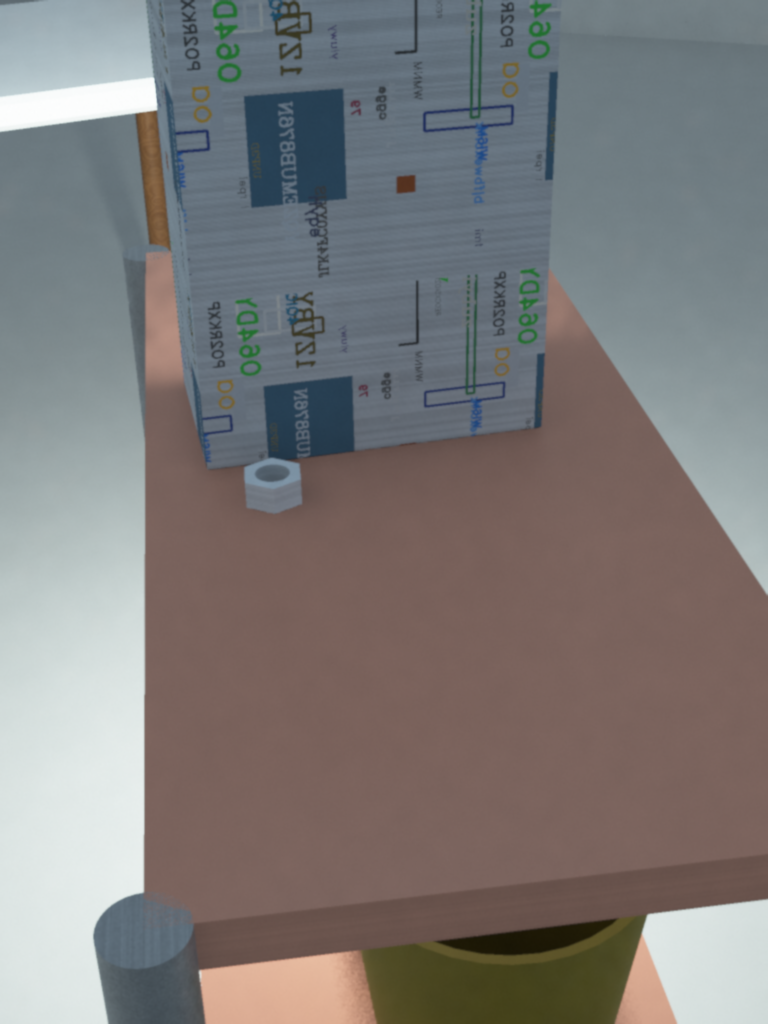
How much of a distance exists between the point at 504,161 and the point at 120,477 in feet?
4.106

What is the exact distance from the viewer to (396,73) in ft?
1.235

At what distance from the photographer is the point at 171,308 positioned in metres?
0.533

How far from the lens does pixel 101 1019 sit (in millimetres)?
959

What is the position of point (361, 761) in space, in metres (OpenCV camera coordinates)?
(-0.005, 0.055, 0.311)

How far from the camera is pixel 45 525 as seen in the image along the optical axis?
151.4cm

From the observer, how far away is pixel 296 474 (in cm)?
40.5

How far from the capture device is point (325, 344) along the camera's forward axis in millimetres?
412

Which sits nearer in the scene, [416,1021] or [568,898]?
[568,898]

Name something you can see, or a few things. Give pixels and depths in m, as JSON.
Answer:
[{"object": "nut", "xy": [273, 485], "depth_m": 0.399}]

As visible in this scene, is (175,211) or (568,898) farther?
(175,211)

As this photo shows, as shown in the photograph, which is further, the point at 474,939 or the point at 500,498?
the point at 474,939

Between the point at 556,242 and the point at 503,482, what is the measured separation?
1869 millimetres

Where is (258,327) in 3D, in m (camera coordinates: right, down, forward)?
(-0.036, -0.053, 0.404)

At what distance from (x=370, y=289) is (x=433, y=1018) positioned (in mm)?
205

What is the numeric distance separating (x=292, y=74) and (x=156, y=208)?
4.799ft

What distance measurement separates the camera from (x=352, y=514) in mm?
402

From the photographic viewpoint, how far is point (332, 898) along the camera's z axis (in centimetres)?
27.7
